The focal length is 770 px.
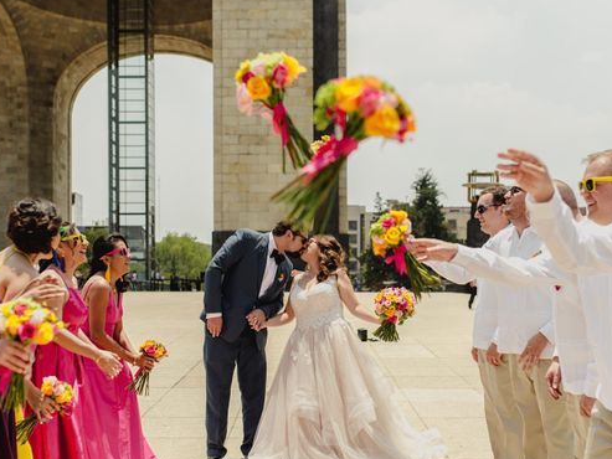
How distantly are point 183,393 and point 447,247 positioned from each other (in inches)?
233

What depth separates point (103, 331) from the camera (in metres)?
5.38

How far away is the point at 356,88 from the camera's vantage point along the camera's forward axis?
2.36 m

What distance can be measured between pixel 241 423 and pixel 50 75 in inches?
1156

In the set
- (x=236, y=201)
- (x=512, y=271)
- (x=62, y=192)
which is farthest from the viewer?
(x=62, y=192)

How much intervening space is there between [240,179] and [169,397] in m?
12.4

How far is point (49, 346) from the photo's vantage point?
15.7ft

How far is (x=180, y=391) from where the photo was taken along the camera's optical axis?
30.4ft

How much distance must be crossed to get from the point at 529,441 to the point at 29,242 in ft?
11.1

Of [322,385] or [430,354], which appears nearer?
[322,385]

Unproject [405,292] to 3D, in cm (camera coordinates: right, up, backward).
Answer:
(81, -51, -624)

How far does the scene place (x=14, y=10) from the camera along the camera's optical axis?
32708 mm

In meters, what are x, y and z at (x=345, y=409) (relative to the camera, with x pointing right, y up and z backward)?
(0.31, -1.40, -6.01)

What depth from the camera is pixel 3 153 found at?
106 feet

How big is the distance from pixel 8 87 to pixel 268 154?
1711 cm

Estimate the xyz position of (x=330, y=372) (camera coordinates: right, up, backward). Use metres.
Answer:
(0.20, -1.12, -6.06)

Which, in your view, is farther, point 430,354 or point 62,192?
point 62,192

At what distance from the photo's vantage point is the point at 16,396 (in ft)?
10.5

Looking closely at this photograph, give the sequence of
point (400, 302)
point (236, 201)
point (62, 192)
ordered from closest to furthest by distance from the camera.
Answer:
point (400, 302), point (236, 201), point (62, 192)

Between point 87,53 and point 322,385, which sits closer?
point 322,385

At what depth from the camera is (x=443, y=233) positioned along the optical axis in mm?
53095

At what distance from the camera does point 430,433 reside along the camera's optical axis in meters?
6.57

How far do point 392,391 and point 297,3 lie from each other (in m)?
16.6
